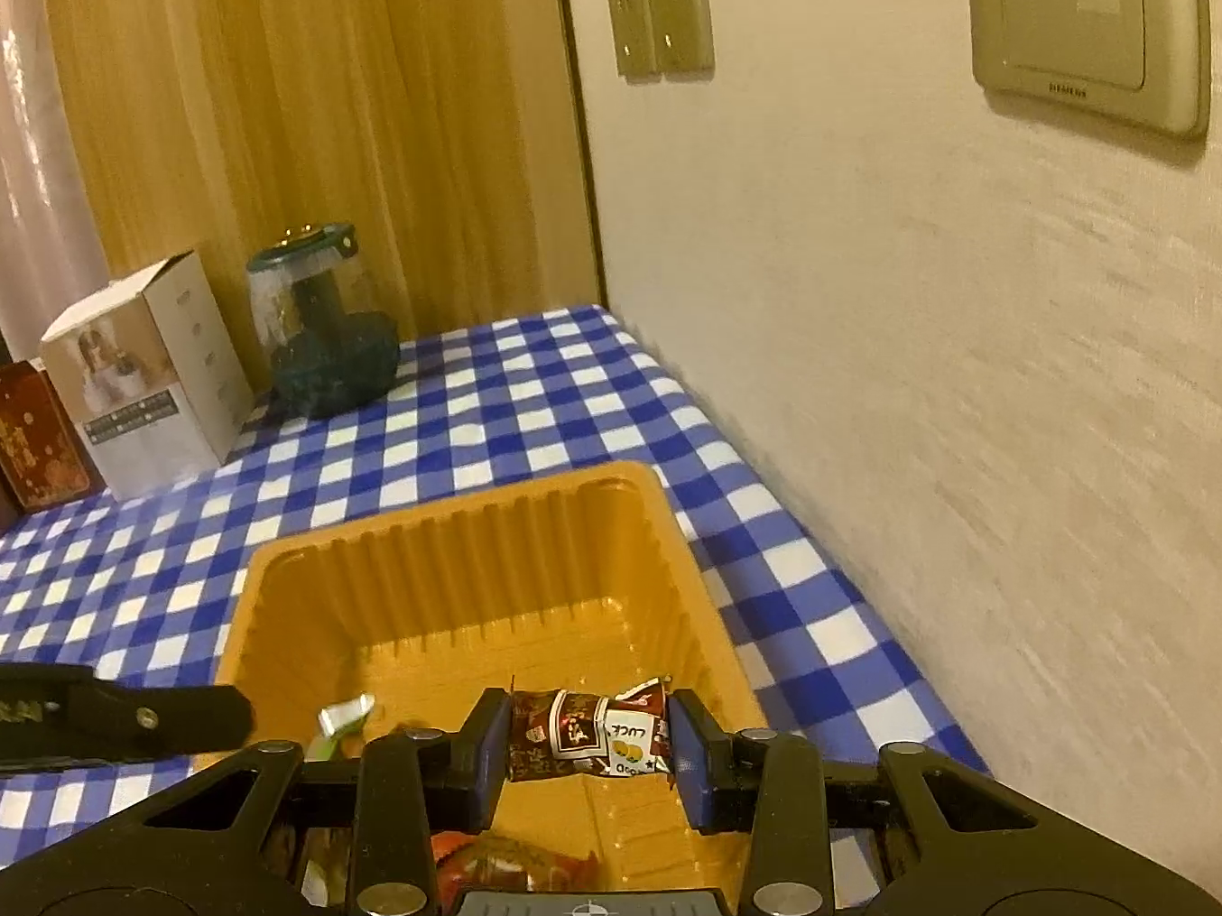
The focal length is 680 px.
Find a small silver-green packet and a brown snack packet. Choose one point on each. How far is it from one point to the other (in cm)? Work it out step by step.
Small silver-green packet: pixel (345, 716), depth ≈ 27.7 cm
Brown snack packet: pixel (587, 732), depth ≈ 13.4 cm
Difference across the image ≈ 11.3 cm
Depth difference = 27.7 − 13.4 = 14.3 cm
Total distance = √(difference across the image² + depth difference²) = √(11.3² + 14.3²) = 18.2 cm
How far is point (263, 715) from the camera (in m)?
0.266
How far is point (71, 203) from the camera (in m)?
1.055
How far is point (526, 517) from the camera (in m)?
0.338
